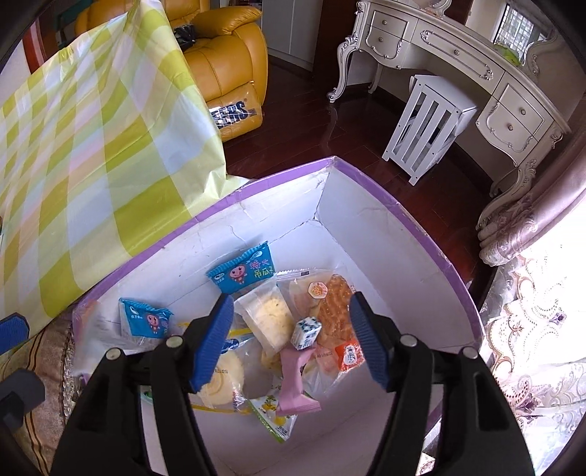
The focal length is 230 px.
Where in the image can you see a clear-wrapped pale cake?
(267, 315)

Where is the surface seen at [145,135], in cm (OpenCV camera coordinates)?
(-14.4, -10.4, 17.0)

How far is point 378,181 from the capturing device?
3.234ft

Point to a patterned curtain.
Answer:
(531, 330)

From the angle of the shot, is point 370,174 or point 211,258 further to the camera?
point 370,174

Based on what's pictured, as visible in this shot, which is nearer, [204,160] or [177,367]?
[177,367]

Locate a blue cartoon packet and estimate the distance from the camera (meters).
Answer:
(244,274), 0.229 meters

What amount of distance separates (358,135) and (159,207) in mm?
1228

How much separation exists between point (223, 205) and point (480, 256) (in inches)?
44.60

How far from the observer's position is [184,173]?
15.4 centimetres

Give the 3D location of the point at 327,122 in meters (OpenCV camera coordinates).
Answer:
(0.203, -0.676, 1.153)

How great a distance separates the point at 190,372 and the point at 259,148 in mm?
1079

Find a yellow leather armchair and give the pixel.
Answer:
(227,48)

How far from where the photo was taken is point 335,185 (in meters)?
0.232

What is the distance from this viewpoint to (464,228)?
922 millimetres

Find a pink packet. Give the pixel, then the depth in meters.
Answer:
(293, 381), 0.177 meters

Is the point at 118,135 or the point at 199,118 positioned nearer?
the point at 199,118

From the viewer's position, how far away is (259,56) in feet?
2.403

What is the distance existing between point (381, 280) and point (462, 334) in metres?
0.120

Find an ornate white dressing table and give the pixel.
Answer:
[465,70]

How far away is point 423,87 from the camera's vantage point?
614 mm

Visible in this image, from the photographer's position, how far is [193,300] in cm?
24.4

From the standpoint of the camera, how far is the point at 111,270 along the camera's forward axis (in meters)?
0.129
